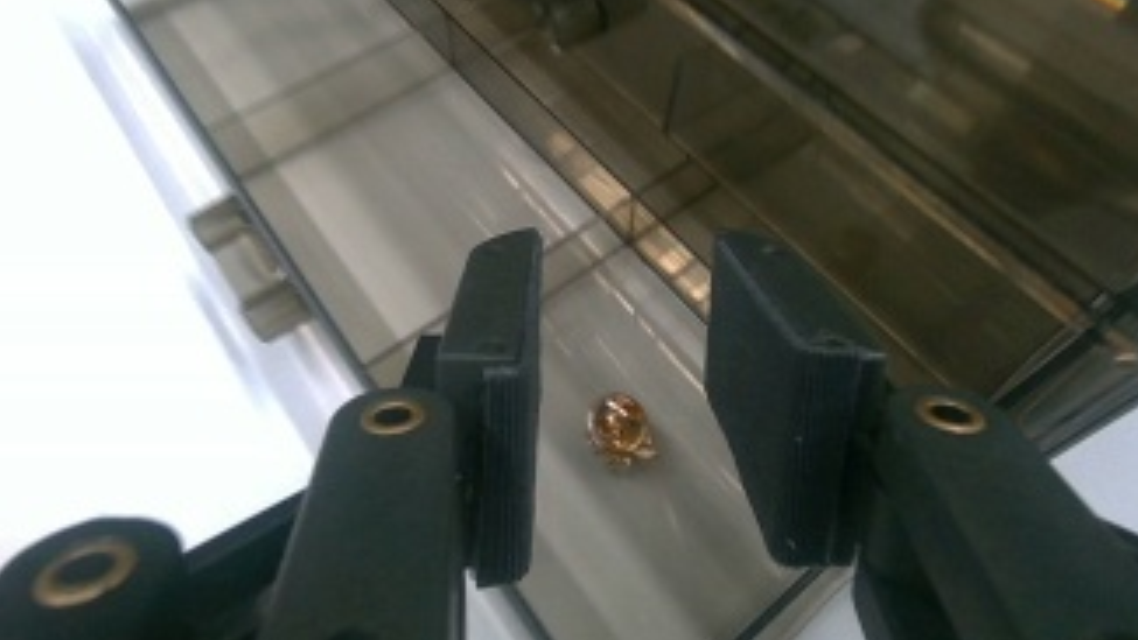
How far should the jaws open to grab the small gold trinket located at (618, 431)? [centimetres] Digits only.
1.2
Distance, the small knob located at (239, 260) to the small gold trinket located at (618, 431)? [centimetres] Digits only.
8.3
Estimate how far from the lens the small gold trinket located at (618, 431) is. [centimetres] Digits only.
14.4
